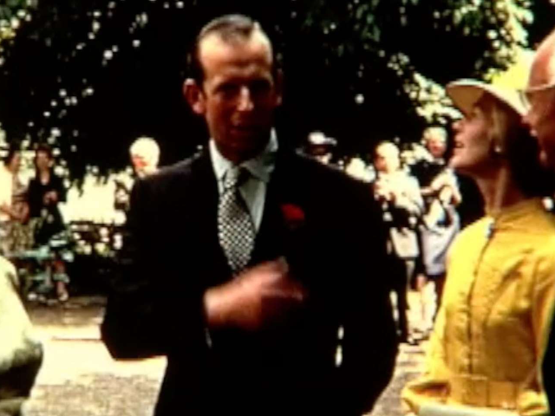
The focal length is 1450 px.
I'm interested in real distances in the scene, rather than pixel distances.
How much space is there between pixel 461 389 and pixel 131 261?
1092 millimetres

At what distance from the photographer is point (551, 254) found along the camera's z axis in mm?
3724

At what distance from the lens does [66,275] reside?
1710 centimetres

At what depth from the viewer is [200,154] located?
3170 mm

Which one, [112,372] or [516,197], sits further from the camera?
[112,372]

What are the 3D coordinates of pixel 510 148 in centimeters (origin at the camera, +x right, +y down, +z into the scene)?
(60, -15, 376)

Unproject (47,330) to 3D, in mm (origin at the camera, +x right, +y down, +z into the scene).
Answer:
(-2262, 1212, 14211)

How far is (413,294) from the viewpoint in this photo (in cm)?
1656

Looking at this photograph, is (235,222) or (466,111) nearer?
(235,222)

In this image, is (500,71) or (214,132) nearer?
(214,132)

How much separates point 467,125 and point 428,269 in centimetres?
812

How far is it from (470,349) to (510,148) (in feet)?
1.74

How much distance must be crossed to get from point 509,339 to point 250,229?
94 cm

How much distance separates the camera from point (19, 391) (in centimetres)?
341

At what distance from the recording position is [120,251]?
10.5ft

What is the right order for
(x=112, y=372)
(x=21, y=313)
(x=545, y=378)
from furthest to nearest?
(x=112, y=372) → (x=21, y=313) → (x=545, y=378)

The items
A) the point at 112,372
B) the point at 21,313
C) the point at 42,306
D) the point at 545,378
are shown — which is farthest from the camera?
the point at 42,306

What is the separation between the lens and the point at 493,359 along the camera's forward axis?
370cm

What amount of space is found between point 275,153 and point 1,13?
47.7 feet

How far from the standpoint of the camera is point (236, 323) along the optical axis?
112 inches

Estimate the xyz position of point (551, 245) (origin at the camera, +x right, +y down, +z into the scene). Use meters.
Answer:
(0.70, 0.10, 3.75)

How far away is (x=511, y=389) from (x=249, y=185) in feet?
3.37

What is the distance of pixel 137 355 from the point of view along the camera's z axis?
3038 millimetres
